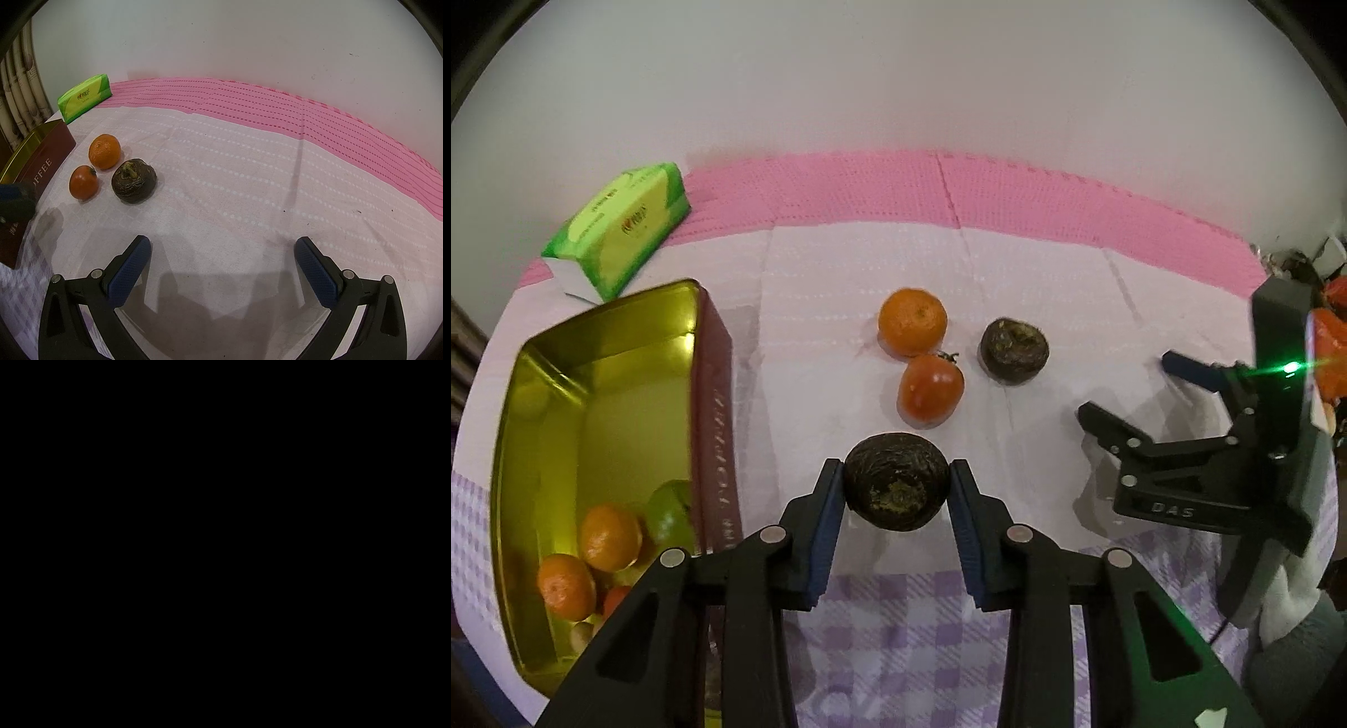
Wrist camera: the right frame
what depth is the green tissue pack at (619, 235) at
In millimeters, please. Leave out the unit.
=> 195
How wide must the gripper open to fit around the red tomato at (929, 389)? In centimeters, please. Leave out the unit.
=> 3.0
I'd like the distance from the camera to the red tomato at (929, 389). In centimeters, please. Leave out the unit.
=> 16.4
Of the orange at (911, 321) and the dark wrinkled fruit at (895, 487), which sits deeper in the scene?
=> orange
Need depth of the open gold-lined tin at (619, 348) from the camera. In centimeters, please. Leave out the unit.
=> 18.3
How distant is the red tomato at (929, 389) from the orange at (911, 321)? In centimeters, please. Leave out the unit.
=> 4.0
